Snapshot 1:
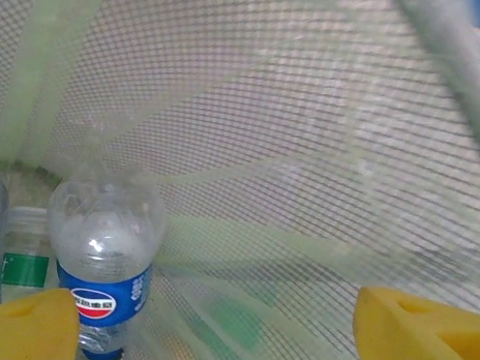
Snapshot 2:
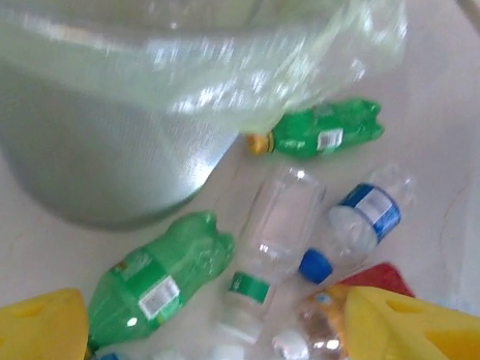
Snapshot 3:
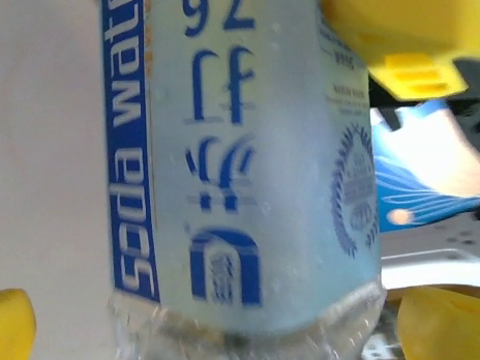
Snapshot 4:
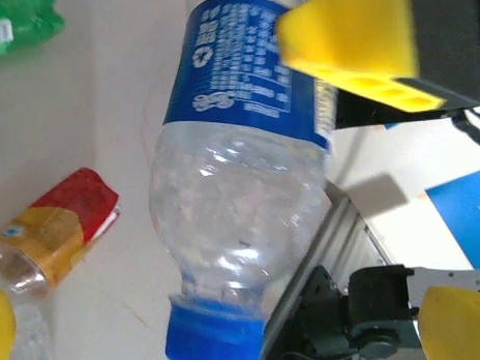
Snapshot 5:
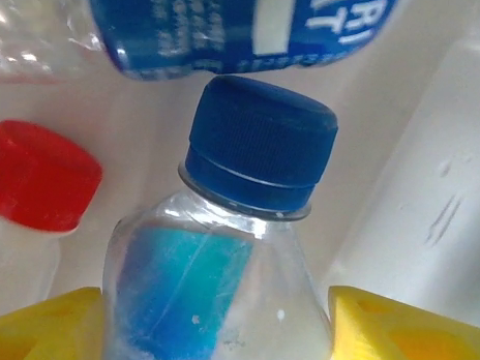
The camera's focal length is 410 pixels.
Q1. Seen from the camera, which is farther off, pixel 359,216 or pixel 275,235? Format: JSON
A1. {"answer": "pixel 359,216"}

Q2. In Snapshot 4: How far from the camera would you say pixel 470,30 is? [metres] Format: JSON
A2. {"answer_m": 0.130}

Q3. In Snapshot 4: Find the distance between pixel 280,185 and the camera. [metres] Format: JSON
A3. {"answer_m": 0.121}

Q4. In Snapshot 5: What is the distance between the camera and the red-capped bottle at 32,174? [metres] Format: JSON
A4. {"answer_m": 0.091}

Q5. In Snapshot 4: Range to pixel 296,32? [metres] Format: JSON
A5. {"answer_m": 0.121}

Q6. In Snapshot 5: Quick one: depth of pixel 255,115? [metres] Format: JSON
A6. {"answer_m": 0.086}

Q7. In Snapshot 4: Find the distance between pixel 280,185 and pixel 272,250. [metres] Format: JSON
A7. {"answer_m": 0.020}

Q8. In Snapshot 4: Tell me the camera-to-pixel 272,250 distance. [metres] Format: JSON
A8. {"answer_m": 0.125}

